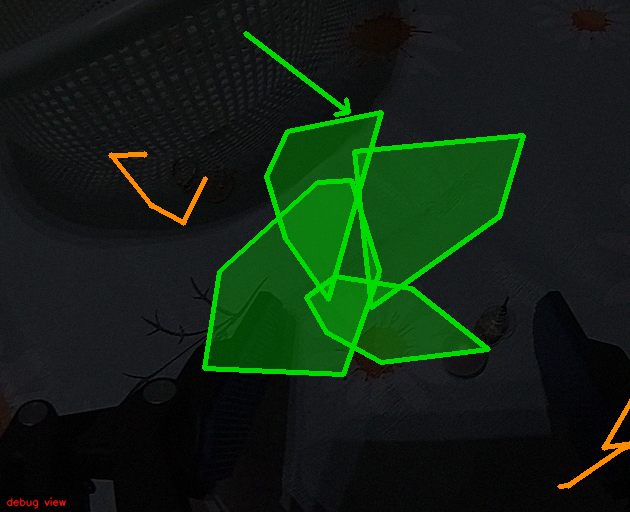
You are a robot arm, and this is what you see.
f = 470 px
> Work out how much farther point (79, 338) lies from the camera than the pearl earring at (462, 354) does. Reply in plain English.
27 millimeters, approximately.
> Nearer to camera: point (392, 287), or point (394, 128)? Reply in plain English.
That would be point (392, 287).
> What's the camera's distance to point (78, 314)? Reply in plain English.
Around 146 millimeters.
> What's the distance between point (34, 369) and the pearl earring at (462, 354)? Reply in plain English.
Just about 140 millimeters.
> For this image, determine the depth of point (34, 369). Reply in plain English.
Roughly 139 millimeters.
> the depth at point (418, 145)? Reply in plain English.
Estimated at 153 millimeters.
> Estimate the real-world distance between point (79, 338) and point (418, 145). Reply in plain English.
I get 133 millimeters.
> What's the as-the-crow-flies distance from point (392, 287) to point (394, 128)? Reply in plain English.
roughly 61 millimeters
